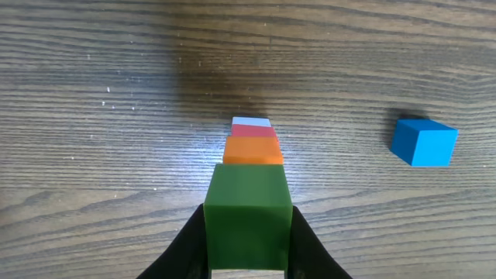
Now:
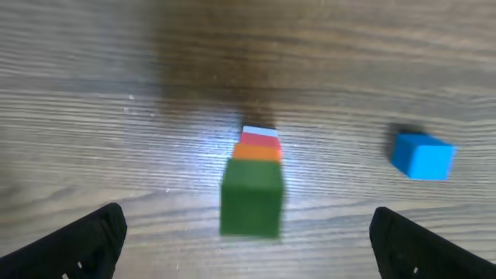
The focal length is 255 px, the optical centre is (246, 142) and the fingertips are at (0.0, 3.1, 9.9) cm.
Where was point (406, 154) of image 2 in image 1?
[407, 140]
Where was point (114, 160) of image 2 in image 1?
[93, 160]
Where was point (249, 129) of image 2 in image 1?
[240, 120]
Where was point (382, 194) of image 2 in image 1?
[381, 183]
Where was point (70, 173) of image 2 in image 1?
[45, 175]
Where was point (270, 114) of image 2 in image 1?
[261, 102]
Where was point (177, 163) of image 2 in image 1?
[164, 160]
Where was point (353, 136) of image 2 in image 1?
[351, 124]
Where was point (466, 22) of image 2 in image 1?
out of view
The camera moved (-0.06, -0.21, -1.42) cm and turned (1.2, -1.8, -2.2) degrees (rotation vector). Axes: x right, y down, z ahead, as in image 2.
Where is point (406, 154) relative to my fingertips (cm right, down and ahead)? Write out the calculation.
Same point in image 1: (407, 140)
Lens distortion: small
Without the rotation = (407, 140) rotated by (-1.2, 1.8, 2.2) degrees = (418, 152)
Shift in x = 418 - 406 = 12 px
Pixels from centre = 418 - 246 = 172 px
Depth = (focal length * move right - pixels from centre * move ahead) / shift = (255 * (-0.06) - 172 * (-1.42)) / 12 = (-15.3 - (-244.24)) / 12 = 228.94 / 12 = 19.1 cm
Right of the camera = (x - centre x) * depth / focal length = (406 - 246) * 19.1 / 255 = 12.0 cm
Down from the camera = (y - centre y) * depth / focal length = (154 - 142) * 19.1 / 255 = 0.9 cm
From the fingertips = (right, down, depth) - fingertips = (12.0, 0.9, 19.1) - (0.0, 3.1, 9.9) = (12.0, -2.2, 9.2) cm
Between the fingers? no
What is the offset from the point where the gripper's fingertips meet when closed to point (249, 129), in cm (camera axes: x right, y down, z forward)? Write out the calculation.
Same point in image 1: (240, 120)
Lens distortion: small
Without the rotation = (240, 120) rotated by (-1.2, 1.8, 2.2) degrees = (249, 125)
Shift in y = 125 - 129 = -4 px, too small to triangulate
Estimated depth: about 19.0 cm
Right of the camera = (x - centre x) * depth / focal length = (249 - 246) * 19.0 / 255 = 0.2 cm
Down from the camera = (y - centre y) * depth / focal length = (129 - 142) * 19.0 / 255 = -1.0 cm
From the fingertips = (right, down, depth) - fingertips = (0.2, -1.0, 19.0) - (0.0, 3.1, 9.9) = (0.2, -4.1, 9.1) cm
Between the fingers? no
